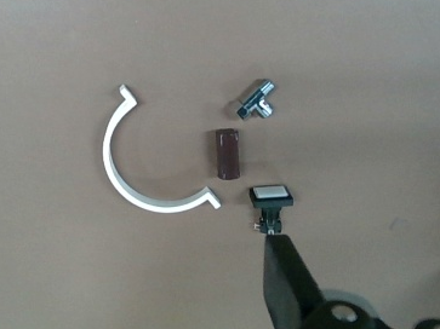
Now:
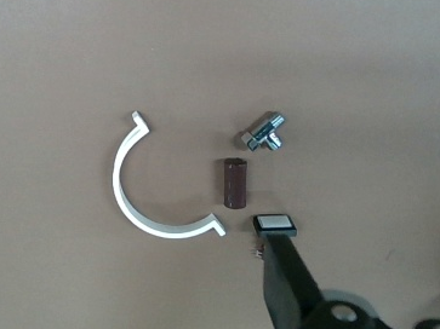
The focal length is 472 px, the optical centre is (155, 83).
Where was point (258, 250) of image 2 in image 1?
[256, 223]
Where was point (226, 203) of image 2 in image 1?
[219, 175]
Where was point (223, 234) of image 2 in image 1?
[219, 206]
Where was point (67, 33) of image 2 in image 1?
[50, 9]
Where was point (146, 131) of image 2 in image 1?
[134, 103]
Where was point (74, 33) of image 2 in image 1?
[57, 8]
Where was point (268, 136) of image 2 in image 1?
[258, 103]
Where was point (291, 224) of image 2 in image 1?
[288, 194]
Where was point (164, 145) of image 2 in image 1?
[153, 118]
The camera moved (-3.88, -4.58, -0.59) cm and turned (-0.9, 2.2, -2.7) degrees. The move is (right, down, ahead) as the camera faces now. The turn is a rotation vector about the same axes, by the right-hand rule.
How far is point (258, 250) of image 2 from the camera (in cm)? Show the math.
Match in image 1: (256, 223)
Lens distortion: small
Corrected for the turn = (256, 223) rotated by (0.9, -2.2, 2.7) degrees = (230, 218)
Shift in y = 218 - 250 = -32 px
Pixels from centre = 218 - 83 = 135 px
Depth = (focal length · move down - pixels from centre · move ahead) / shift = (472 · (-4.58) - 135 · (-0.59)) / (-32) = (-2161.76 - (-79.65)) / (-32) = -2082.11 / (-32) = 65.1 cm
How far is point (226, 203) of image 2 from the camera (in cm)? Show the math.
Match in image 1: (219, 175)
Lens distortion: small
Corrected for the turn = (219, 175) rotated by (0.9, -2.2, 2.7) degrees = (196, 169)
Shift in y = 169 - 203 = -34 px
Pixels from centre = 169 - 83 = 86 px
Depth = (focal length · move down - pixels from centre · move ahead) / shift = (472 · (-4.58) - 86 · (-0.59)) / (-34) = (-2161.76 - (-50.74)) / (-34) = -2111.02 / (-34) = 62.1 cm
